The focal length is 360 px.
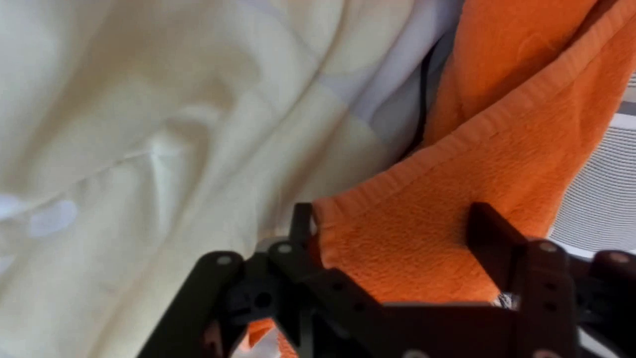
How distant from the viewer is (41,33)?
78 mm

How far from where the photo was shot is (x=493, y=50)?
0.578ft

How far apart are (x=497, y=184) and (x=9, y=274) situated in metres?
0.18

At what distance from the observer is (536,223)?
0.19 m

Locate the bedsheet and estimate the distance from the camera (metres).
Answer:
(199, 189), 0.138 metres

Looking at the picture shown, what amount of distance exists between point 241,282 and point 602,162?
775mm

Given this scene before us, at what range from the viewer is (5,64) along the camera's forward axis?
0.250ft

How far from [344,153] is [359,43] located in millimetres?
55

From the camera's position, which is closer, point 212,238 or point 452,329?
point 452,329

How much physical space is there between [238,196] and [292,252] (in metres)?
0.05

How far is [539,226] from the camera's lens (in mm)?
191

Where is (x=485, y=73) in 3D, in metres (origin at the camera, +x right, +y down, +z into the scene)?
(0.081, -0.053, 0.179)

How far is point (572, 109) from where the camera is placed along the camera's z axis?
18.1 centimetres

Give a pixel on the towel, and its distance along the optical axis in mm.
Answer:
[447,219], 164 mm

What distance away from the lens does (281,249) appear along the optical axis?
11.8 centimetres

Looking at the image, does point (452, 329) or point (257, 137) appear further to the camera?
point (257, 137)

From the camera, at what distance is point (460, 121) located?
192 mm

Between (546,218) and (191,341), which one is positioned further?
(546,218)

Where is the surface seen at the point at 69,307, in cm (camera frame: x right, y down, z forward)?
(-8.3, 4.2, 12.0)
